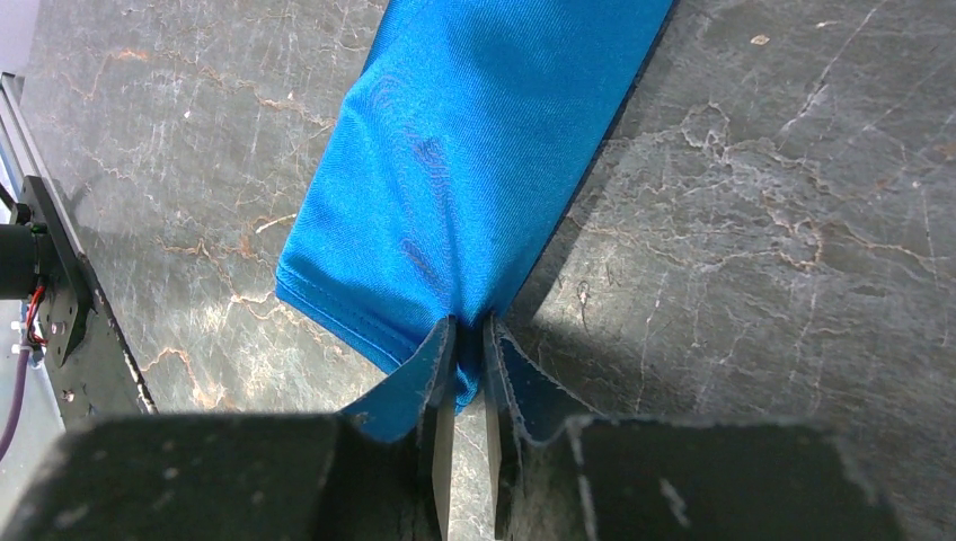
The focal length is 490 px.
fingertip-to-cloth near (486, 95) lateral offset:
0.5 cm to the right.
the cloth near (486, 95) observed depth:
13.7 cm.
